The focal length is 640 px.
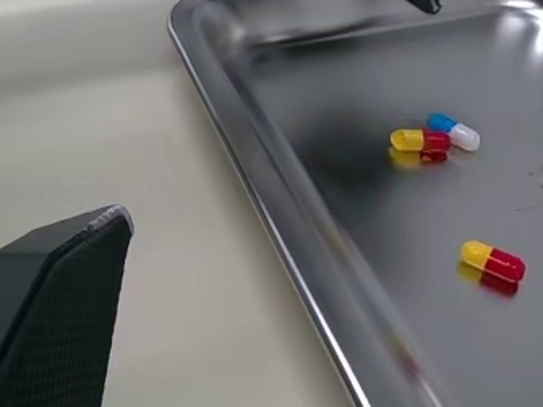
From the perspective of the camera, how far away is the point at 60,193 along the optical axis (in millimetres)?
206

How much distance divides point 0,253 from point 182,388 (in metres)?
0.087

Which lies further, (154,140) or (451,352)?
(154,140)

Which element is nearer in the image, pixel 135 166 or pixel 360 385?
pixel 360 385

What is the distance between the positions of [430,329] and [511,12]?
206mm

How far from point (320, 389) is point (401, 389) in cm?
2.6

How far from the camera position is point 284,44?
0.280 meters

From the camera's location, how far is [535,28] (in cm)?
29.9

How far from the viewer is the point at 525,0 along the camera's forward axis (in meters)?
0.308

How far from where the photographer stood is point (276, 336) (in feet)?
0.538

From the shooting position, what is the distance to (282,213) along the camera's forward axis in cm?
16.9

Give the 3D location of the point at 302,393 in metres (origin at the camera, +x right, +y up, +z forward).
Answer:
(0.007, -0.046, 0.152)

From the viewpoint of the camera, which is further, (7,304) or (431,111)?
(431,111)

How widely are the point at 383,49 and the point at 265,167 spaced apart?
0.123 meters

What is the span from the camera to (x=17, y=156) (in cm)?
22.1

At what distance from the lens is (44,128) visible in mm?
232

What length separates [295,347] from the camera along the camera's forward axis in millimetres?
161

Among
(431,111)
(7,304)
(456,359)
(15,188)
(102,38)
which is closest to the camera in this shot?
(7,304)

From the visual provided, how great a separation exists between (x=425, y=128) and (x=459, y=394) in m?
0.113

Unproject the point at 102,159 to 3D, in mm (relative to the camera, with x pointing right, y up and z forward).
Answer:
(-58, 15, 219)

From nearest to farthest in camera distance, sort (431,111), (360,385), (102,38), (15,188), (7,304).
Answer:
(7,304)
(360,385)
(15,188)
(431,111)
(102,38)

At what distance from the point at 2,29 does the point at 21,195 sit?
0.121 meters

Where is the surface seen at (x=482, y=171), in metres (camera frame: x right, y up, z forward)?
(0.074, 0.011, 0.219)
